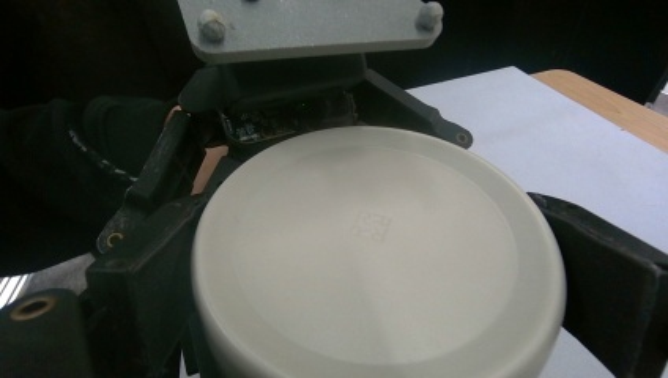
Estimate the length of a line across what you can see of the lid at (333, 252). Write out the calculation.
True size ~ 7.4 cm
Opposite edges: (194, 252), (558, 252)
Size in pixels = 558 - 194 = 364 px
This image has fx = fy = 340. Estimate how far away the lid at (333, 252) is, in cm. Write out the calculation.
Distance from the camera = focal length * true size / size in pixels = 340 * 7.4 / 364 = 6.9 cm
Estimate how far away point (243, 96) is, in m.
0.100
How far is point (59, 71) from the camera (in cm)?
82.7
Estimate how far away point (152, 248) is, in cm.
6.5
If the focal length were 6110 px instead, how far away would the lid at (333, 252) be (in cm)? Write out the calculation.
Distance from the camera = focal length * true size / size in pixels = 6110 * 7.4 / 364 = 124.2 cm
